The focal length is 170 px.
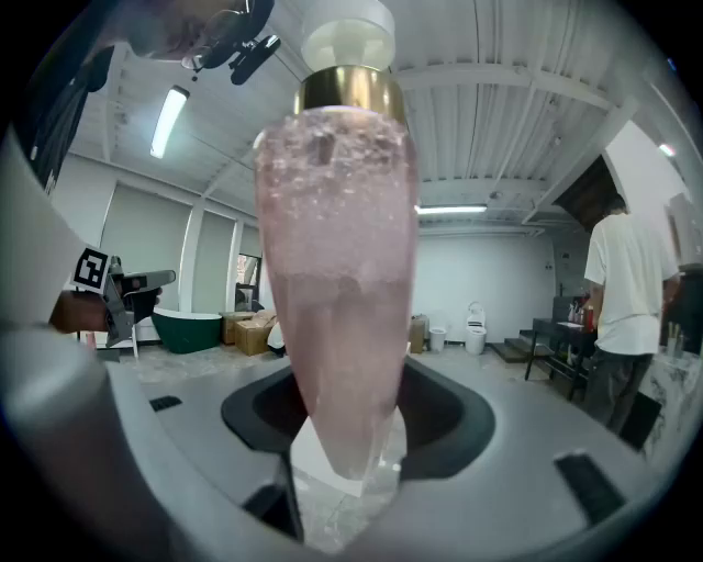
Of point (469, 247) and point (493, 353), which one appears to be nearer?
point (493, 353)

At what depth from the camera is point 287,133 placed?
0.072m

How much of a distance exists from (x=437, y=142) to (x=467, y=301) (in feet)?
10.048

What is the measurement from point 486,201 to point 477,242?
1060 millimetres

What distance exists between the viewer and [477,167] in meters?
1.706

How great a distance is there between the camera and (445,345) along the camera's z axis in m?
3.285

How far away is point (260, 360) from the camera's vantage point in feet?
7.036

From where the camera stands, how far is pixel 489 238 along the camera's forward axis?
3.057 meters

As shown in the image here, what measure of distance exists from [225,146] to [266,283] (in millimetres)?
3036

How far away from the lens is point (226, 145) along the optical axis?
1436mm

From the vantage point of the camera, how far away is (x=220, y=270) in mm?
2912

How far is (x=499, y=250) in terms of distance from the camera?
295.1 cm

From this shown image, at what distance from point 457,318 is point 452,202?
7.881 feet

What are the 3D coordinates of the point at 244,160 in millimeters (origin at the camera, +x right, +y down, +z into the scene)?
(-1414, -1501, 1621)

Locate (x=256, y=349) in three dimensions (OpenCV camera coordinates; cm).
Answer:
(-158.2, 113.8, 231.3)

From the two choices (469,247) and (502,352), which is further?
(469,247)

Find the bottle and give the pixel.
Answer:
[335,273]

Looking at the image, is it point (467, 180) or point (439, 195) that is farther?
point (439, 195)
